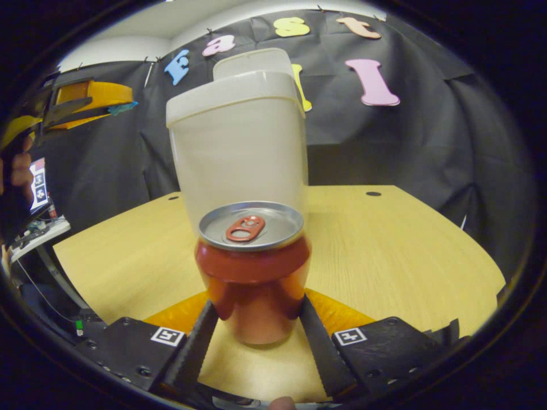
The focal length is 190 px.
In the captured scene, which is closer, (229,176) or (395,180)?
(229,176)

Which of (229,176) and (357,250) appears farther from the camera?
(357,250)

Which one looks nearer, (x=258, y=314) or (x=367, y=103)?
(x=258, y=314)

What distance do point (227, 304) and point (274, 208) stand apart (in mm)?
71

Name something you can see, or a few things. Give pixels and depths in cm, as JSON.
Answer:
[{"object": "table", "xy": [395, 256], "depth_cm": 22.1}, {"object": "red pop can", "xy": [252, 267], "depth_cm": 7.4}]

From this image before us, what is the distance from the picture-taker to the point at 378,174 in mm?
635

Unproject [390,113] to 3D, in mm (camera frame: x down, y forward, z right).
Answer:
(-405, 505, 462)

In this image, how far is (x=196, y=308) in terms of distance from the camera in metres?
0.094

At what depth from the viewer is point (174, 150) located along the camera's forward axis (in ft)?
0.737

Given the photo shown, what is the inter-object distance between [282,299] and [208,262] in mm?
44

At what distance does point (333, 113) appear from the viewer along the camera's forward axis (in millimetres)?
599

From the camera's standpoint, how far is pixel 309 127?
25.71 inches

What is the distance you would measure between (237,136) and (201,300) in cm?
19.4

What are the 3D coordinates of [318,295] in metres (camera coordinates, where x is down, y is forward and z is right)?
(0.077, 0.120, 0.036)

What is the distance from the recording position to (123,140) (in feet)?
2.608

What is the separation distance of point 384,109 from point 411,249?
610 millimetres

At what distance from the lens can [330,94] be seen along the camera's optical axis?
57.2cm

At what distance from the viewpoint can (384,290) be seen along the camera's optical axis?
0.532 feet
